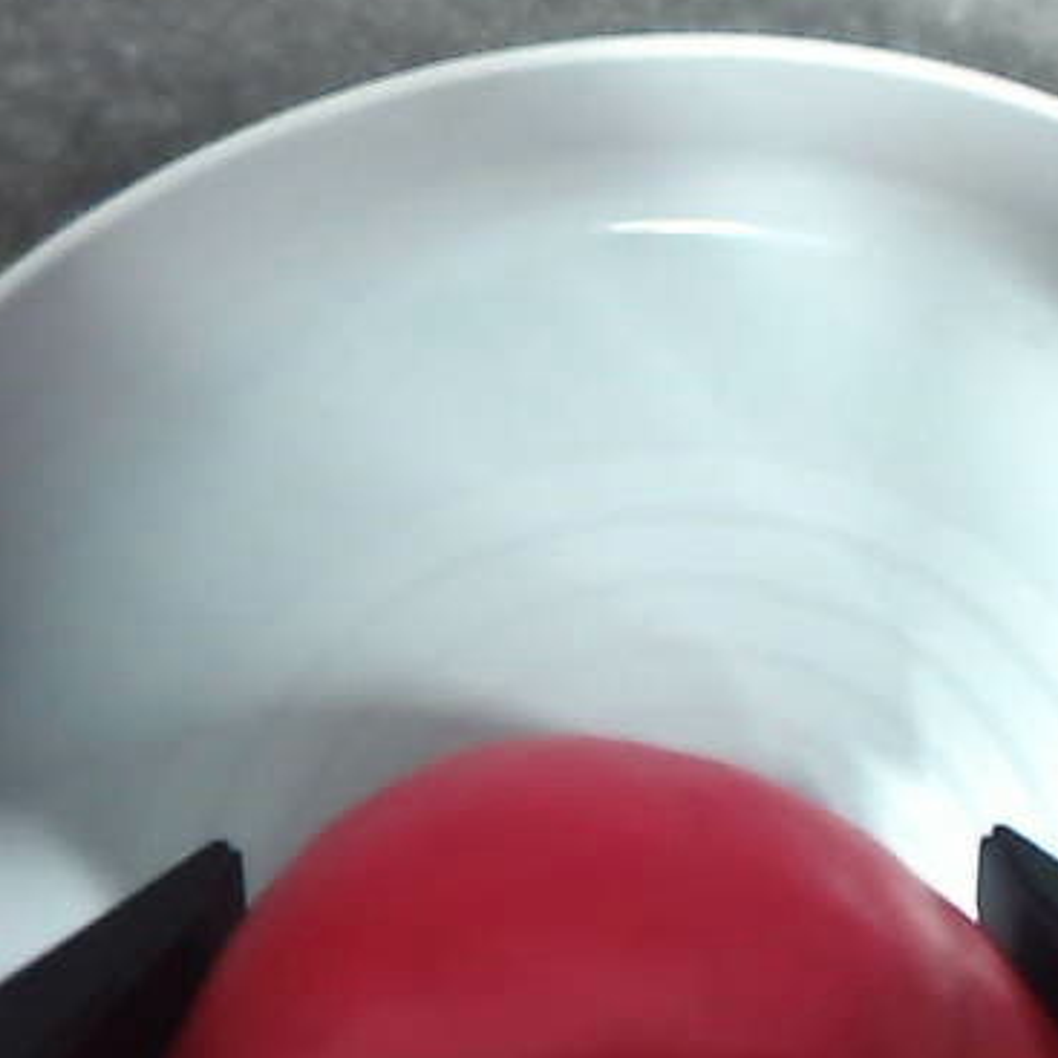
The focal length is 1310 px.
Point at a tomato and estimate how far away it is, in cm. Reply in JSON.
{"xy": [580, 990], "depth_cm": 7.8}
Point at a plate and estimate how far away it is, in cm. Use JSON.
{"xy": [837, 419], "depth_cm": 12.8}
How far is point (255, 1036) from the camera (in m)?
0.082
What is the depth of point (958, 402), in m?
0.129
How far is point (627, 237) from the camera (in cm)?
12.2
